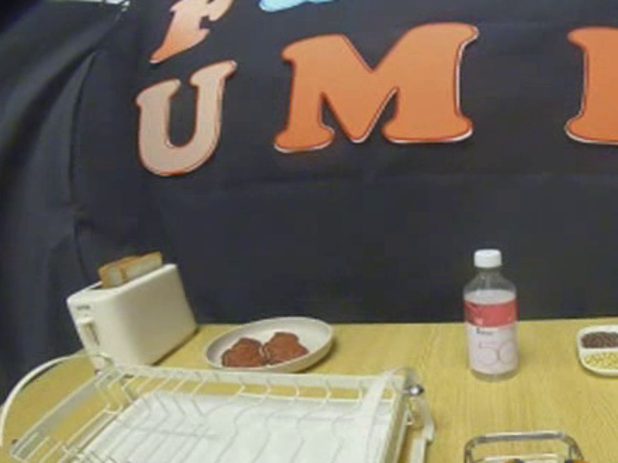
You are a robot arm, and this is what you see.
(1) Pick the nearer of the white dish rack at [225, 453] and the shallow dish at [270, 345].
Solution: The nearer one is the white dish rack.
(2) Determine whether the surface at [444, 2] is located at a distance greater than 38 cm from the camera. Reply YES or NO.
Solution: YES
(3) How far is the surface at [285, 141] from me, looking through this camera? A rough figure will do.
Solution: The surface at [285, 141] sits about 85 cm away.
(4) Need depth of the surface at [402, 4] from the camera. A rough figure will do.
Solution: Approximately 74 cm.
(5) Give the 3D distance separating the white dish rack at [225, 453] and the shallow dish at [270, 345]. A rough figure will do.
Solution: About 26 cm.
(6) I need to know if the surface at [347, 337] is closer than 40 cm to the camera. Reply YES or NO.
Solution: NO
